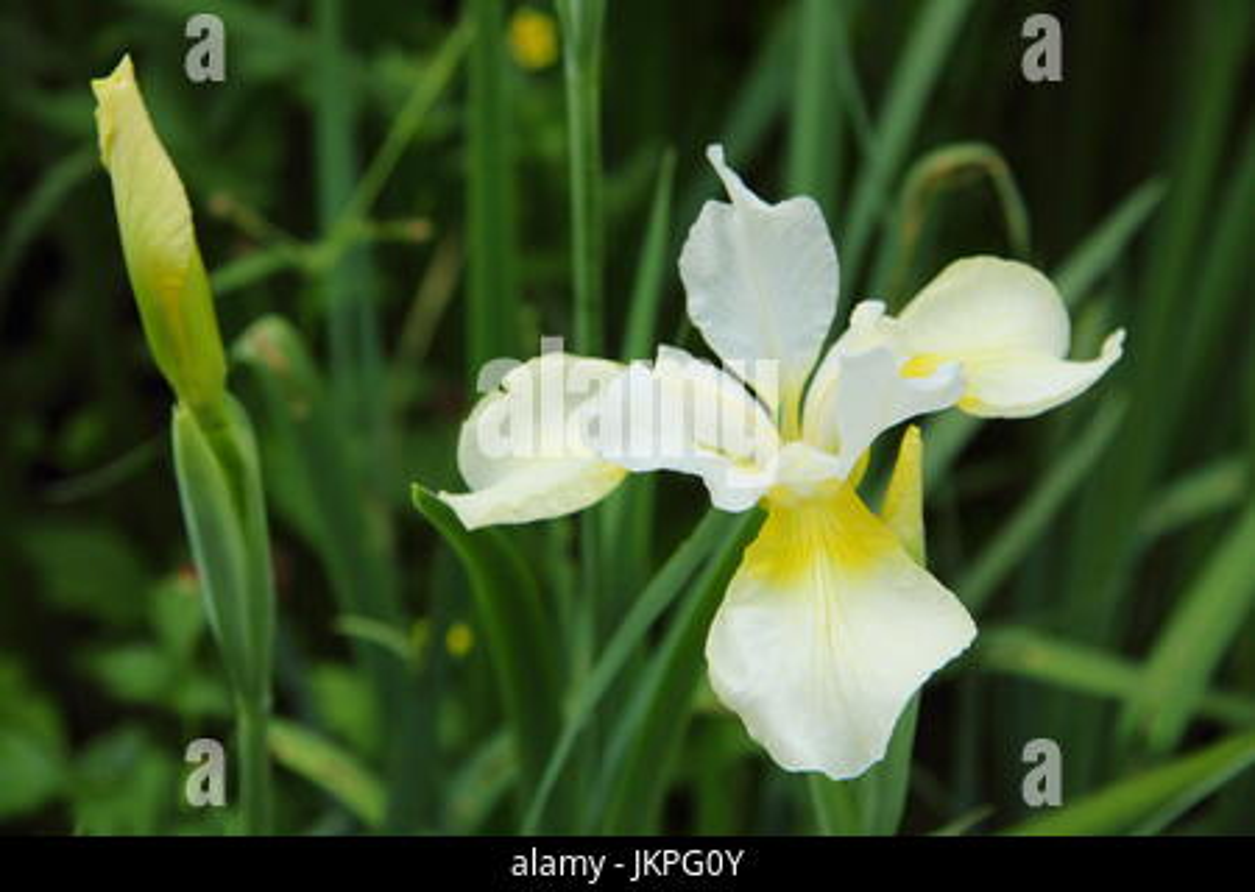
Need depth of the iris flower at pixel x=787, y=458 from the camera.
Around 14.0 inches.
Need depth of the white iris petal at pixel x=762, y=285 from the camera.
Around 14.7 inches.
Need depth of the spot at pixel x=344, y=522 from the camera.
Around 19.6 inches.
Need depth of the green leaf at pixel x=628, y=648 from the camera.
Around 16.2 inches.
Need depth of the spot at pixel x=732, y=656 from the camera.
Around 13.7 inches.
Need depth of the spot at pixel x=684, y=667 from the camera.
Around 16.1 inches.
